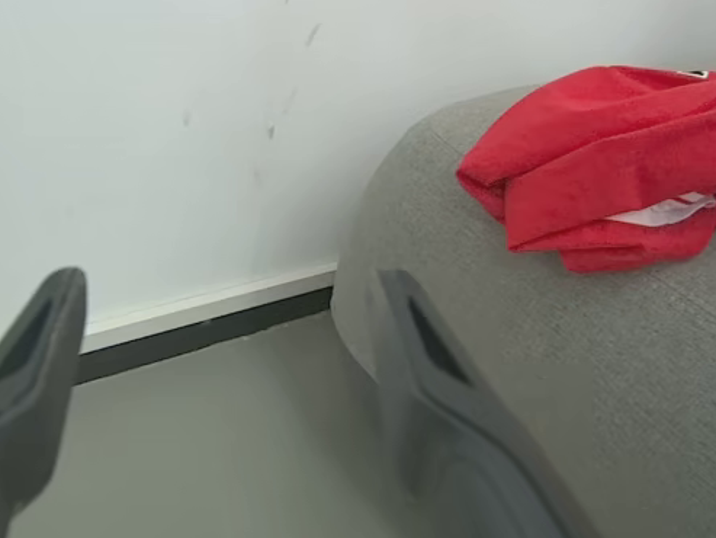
Input: How far back from the lens is the surface at <411, 29>? Reply in plain English.
Output: Close to 70.5 cm.
Input: How far back from the lens is the surface at <536, 484>? Reply in plain English.
Output: Close to 9.1 cm.
Input: How far back from the lens is the surface at <25, 250>? Reply in plain English.
Output: Close to 56.7 cm.
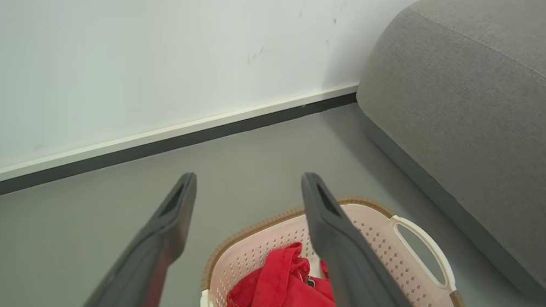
Input: How far back from the lens is the surface at <322, 20>? Reply in plain English.
Output: Close to 61.0 cm.
Input: How far back from the lens is the surface at <329, 43>? Reply in plain English.
Output: Close to 65.7 cm.
Input: How far back from the lens is the surface at <148, 100>? Reply in plain English.
Output: Close to 55.0 cm.
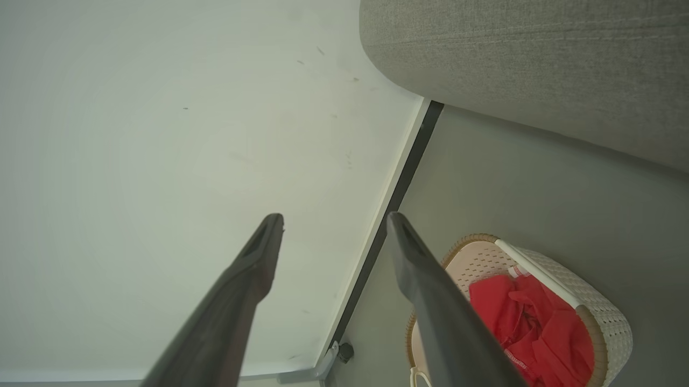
Input: How far back from the lens is the surface at <444, 143>? Reply in plain English.
Output: Close to 66.3 cm.
Input: How far back from the lens is the surface at <368, 253>? Reply in plain English.
Output: Close to 87.0 cm.
Input: How far back from the lens is the surface at <110, 170>? Reply in plain English.
Output: Close to 55.0 cm.
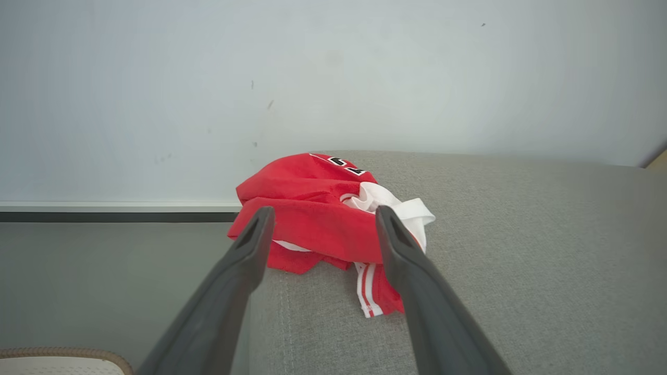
Input: How far back from the lens is the surface at <495, 126>? Reply in plain English.
Output: Close to 55.9 cm.
Input: How far back from the lens is the surface at <577, 308>? Reply in plain English.
Output: Close to 23.7 cm.
Input: How far back from the lens is the surface at <178, 45>? Reply in plain English.
Output: Close to 39.3 cm.
